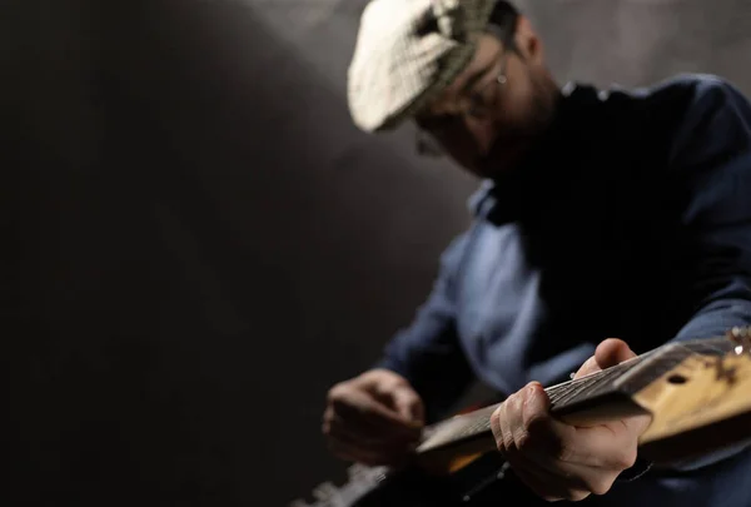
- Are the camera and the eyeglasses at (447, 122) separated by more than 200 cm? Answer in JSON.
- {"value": false}
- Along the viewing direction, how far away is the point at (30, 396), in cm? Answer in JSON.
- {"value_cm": 208.9}
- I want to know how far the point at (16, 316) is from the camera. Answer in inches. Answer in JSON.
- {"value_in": 81.2}
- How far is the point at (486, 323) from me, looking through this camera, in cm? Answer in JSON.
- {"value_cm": 157.6}
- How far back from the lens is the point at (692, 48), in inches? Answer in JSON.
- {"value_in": 65.2}
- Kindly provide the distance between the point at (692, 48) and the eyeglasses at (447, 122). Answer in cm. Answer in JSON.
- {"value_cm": 44.1}
